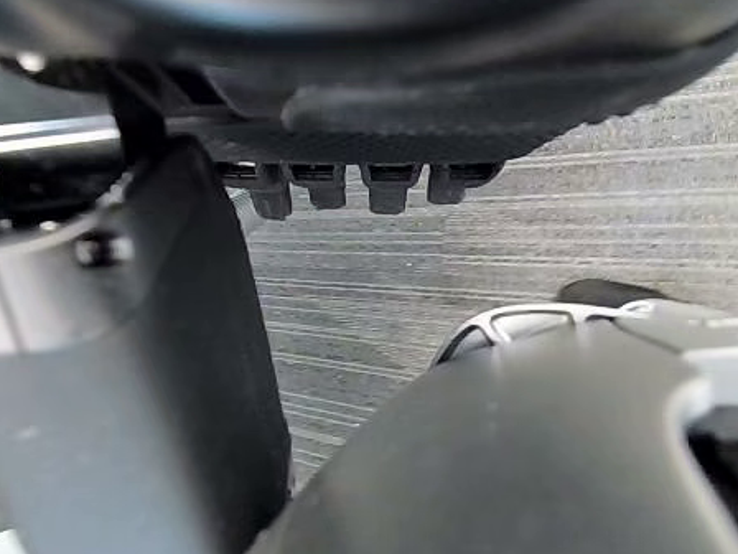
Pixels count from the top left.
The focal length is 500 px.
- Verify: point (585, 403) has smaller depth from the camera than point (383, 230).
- yes
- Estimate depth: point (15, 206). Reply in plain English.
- 2.1 inches from the camera.
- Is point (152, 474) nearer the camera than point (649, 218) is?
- yes
